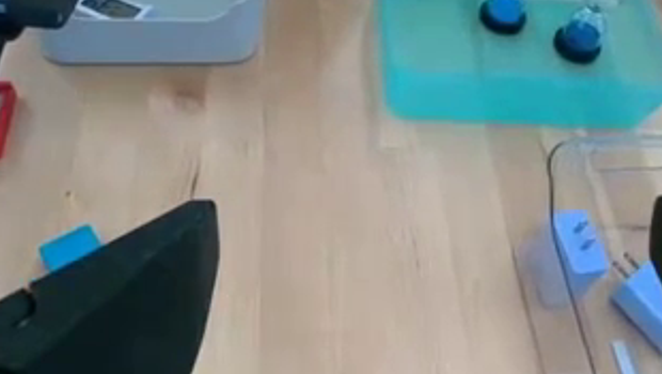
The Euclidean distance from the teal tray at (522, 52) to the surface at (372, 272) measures 27.9 cm.
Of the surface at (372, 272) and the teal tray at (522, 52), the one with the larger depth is the teal tray at (522, 52).
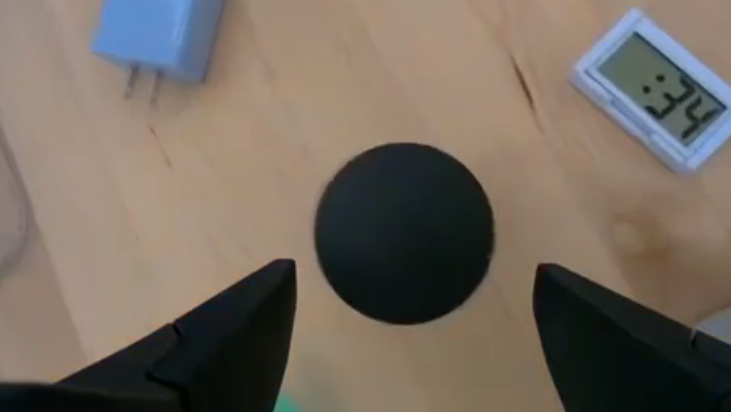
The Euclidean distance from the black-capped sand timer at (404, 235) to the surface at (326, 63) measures 16.8 cm.
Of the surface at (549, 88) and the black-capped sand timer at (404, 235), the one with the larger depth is the surface at (549, 88).
